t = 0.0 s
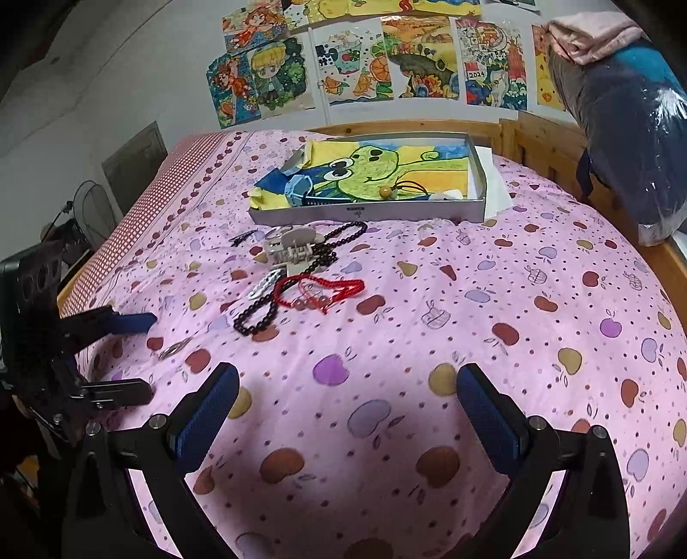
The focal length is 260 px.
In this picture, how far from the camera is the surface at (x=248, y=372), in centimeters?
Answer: 13.7
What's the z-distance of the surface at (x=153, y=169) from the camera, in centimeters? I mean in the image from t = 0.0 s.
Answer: 123.9
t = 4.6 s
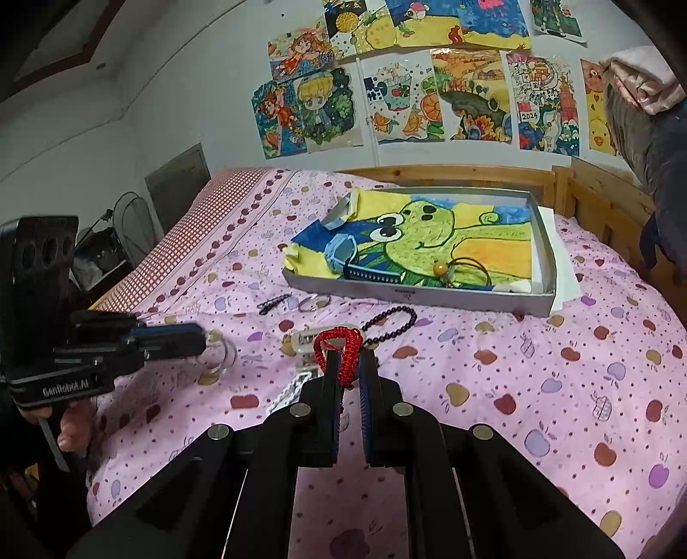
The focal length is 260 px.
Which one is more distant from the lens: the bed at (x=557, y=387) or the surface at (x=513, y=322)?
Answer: surface at (x=513, y=322)
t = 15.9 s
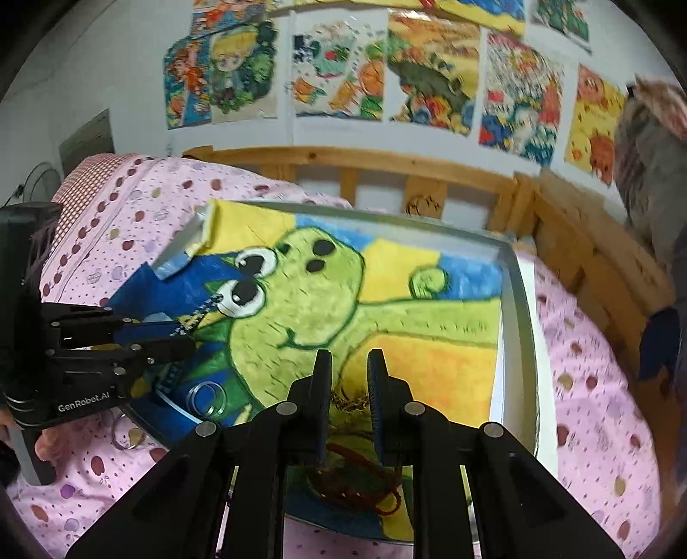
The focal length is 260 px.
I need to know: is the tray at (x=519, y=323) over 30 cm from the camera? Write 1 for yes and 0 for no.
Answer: 0
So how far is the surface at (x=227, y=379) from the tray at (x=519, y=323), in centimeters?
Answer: 23.3
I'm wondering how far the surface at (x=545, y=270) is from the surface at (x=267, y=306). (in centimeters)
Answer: 38.6
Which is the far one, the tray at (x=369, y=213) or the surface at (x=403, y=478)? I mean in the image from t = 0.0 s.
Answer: tray at (x=369, y=213)
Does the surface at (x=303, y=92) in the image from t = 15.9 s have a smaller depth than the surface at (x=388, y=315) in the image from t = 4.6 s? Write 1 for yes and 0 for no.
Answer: 0
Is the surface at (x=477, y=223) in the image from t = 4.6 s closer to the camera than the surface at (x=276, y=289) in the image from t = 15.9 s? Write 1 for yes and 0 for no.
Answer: 0
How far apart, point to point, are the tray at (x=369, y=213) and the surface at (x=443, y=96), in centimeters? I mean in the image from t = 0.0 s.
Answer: 82.8
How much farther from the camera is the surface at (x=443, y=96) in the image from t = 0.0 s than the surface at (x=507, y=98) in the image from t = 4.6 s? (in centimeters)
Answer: 14.4
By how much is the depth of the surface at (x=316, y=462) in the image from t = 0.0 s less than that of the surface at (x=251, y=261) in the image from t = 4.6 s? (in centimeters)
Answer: 32.0
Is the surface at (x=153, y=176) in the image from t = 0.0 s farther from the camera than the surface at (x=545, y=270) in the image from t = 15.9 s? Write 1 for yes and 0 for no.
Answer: 1
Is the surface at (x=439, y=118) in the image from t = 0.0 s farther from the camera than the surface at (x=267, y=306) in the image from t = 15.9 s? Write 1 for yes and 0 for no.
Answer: 1
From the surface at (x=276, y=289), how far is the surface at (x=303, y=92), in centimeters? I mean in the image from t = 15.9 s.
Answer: 68.6
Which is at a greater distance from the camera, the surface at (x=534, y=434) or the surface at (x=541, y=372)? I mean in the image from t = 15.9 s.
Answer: surface at (x=541, y=372)
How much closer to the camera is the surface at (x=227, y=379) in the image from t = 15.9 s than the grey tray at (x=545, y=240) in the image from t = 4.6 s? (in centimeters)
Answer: 7.7
